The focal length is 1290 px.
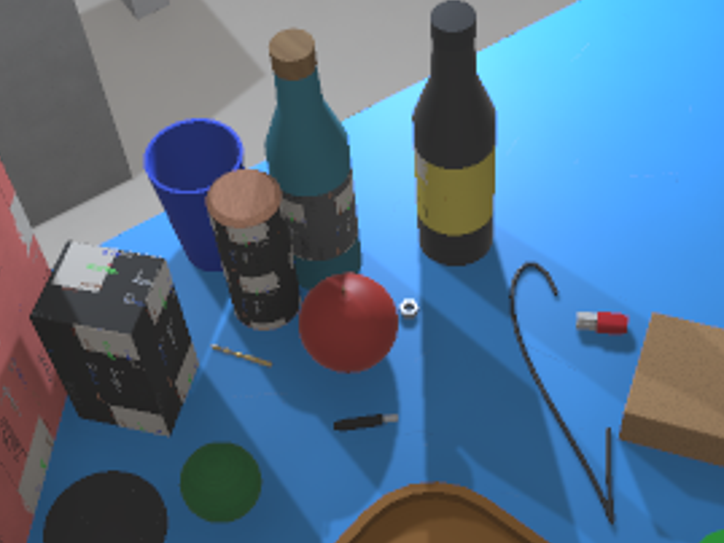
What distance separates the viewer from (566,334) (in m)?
0.977

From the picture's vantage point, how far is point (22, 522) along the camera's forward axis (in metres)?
0.894

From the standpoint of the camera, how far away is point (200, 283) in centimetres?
103.0

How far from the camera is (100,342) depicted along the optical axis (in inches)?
33.78

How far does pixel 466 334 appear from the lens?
0.983m

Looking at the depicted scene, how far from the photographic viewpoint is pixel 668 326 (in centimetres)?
92.9

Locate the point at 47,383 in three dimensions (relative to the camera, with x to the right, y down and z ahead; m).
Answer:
(-0.227, 0.081, 0.932)

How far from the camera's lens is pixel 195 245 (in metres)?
1.005

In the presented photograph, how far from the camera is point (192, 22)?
8.260 ft
